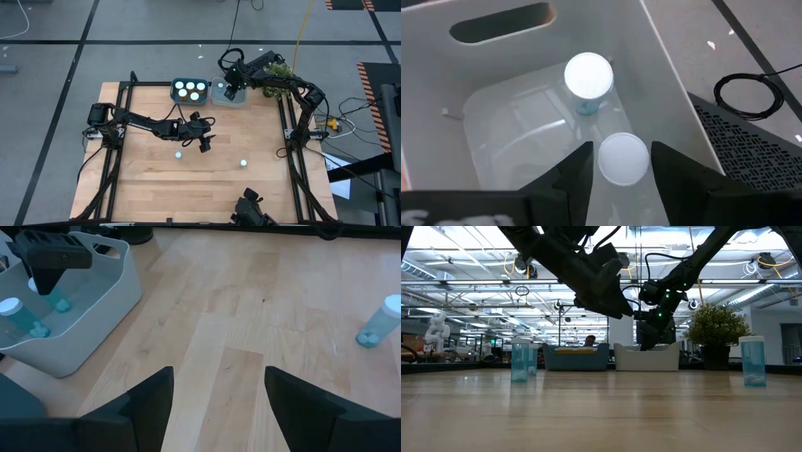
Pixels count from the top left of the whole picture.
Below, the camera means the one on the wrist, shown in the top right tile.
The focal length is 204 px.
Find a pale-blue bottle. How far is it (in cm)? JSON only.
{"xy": [588, 78], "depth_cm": 10.6}
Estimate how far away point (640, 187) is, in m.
0.157
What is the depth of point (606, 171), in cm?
9.4
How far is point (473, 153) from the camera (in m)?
0.151
